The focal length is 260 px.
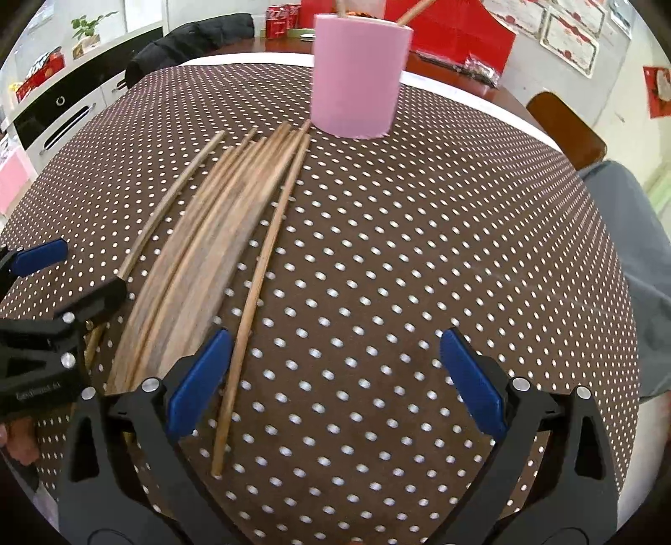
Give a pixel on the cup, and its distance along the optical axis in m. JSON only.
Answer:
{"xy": [359, 73], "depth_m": 0.164}

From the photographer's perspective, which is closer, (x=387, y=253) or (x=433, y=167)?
(x=387, y=253)

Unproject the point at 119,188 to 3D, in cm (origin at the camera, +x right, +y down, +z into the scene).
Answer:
(-18.9, -6.1, 16.0)

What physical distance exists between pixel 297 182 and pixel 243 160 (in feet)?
0.165

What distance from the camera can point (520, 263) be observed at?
159 millimetres

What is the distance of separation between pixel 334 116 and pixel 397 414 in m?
0.219

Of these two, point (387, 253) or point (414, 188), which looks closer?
point (387, 253)

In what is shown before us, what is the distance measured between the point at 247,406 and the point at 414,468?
0.083 meters

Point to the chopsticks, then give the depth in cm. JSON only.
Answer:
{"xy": [201, 252], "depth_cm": 13.4}

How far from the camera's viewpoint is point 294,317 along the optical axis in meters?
0.123

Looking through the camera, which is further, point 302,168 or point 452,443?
point 302,168

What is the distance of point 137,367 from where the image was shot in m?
0.095

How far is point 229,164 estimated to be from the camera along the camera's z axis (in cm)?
17.7

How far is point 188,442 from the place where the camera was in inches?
3.21

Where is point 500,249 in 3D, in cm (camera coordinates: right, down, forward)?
(11.9, -0.7, 16.1)

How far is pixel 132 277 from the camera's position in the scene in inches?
4.81

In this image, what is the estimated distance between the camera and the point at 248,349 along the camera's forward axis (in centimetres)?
11.2

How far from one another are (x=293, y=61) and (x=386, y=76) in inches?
11.11

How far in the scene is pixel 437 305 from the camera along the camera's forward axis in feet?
0.439
